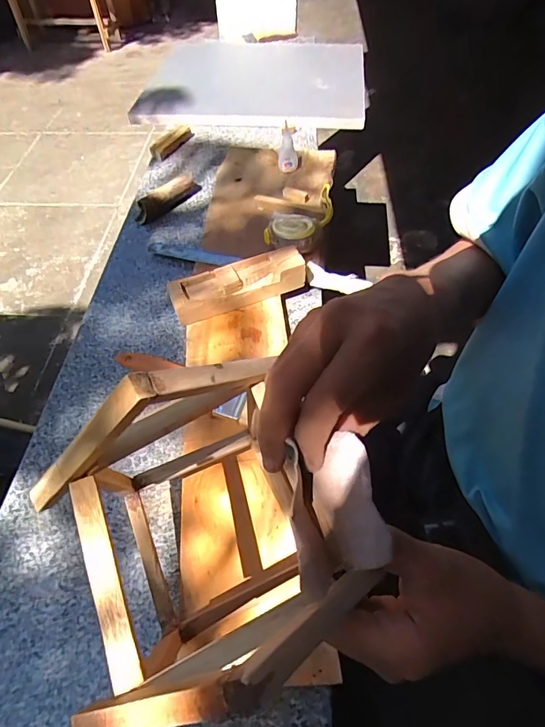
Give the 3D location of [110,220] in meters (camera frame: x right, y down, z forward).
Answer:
(-0.828, -0.732, 2.136)

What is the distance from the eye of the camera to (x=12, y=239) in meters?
2.112

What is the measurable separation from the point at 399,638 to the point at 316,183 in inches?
24.67

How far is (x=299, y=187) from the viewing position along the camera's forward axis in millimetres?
647

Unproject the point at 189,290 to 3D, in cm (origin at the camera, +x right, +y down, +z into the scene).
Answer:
(-9.6, -8.4, 48.0)

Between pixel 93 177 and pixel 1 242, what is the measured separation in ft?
2.194

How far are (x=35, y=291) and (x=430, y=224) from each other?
1701 mm

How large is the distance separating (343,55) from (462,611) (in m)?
1.239

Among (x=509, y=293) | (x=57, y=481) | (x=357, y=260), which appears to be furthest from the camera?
(x=357, y=260)

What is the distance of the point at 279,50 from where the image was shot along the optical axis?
1.034 metres

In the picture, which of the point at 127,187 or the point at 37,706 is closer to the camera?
the point at 37,706

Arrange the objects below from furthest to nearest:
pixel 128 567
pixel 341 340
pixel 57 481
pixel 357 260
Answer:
pixel 357 260
pixel 128 567
pixel 57 481
pixel 341 340

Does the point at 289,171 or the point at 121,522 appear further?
the point at 289,171

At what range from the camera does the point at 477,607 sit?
0.214 metres

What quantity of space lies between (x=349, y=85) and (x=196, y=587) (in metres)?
1.217

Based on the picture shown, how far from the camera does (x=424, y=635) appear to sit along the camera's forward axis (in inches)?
7.78

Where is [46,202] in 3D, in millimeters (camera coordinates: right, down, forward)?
(-1251, -891, 2314)

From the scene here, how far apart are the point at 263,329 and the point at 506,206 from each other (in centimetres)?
26.2

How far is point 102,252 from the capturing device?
6.569 ft

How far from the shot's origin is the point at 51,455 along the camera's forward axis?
16.27 inches

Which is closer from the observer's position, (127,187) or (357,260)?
(357,260)

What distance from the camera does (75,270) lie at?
1928 millimetres

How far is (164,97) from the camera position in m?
0.856
